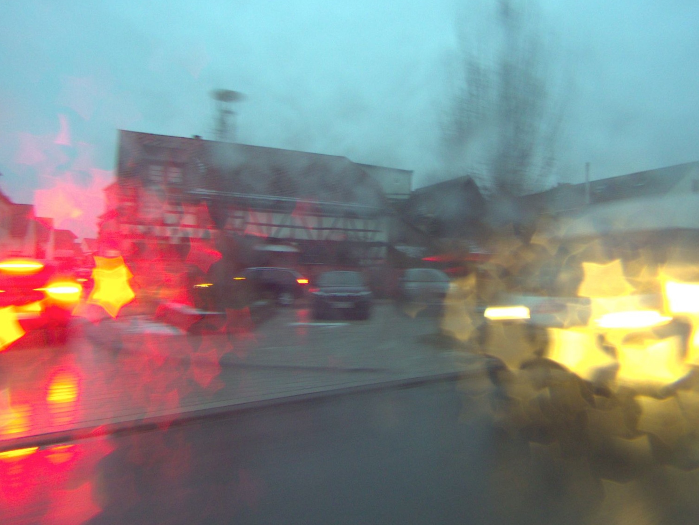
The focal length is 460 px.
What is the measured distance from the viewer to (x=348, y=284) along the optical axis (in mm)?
13090

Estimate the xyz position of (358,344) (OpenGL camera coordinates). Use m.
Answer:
(0.15, -1.47, -8.61)

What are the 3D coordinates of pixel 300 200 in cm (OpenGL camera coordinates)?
(-339, 403, -3118)

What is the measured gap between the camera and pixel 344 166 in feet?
119

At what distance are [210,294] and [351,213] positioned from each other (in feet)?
76.9

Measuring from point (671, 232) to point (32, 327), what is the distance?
970cm

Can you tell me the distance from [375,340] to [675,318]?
4814 millimetres

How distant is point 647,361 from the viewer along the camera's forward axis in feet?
16.2

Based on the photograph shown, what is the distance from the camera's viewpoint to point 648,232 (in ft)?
20.0

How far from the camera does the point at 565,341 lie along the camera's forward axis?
553 centimetres

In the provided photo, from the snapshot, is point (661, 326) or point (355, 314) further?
point (355, 314)

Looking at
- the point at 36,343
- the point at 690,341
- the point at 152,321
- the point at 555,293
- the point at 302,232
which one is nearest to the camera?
the point at 690,341

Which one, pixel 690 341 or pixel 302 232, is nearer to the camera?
pixel 690 341

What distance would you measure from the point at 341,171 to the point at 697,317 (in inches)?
1268

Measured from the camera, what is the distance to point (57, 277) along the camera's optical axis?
7.78 m

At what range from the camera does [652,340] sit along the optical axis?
495cm

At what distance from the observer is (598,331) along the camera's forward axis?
5.16 metres

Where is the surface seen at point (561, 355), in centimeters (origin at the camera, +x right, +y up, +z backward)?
(242, -103, -546)

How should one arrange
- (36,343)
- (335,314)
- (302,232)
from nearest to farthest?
(36,343) < (335,314) < (302,232)

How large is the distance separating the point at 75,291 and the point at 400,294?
9.96 meters

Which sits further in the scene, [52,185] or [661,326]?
[52,185]

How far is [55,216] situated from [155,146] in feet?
13.0

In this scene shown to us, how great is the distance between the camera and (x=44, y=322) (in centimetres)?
770
